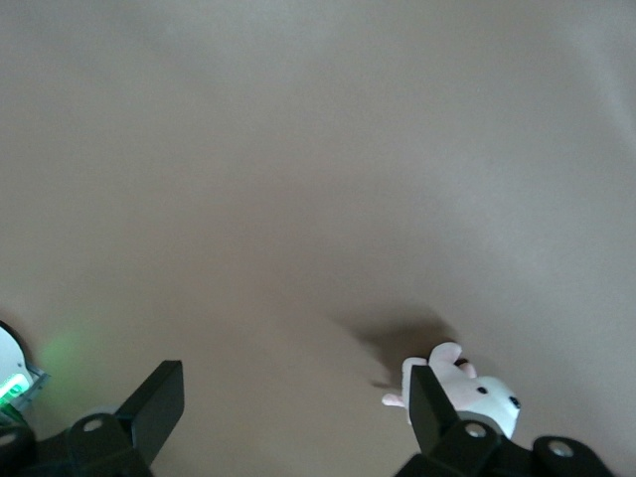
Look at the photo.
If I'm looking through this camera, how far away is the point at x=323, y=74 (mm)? 445
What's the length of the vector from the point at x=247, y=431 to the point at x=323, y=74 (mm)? 570
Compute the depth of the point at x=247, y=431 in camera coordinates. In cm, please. 65.0
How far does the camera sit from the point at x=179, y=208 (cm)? 50.9
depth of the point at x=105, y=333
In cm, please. 58.7
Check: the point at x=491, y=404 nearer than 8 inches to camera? No
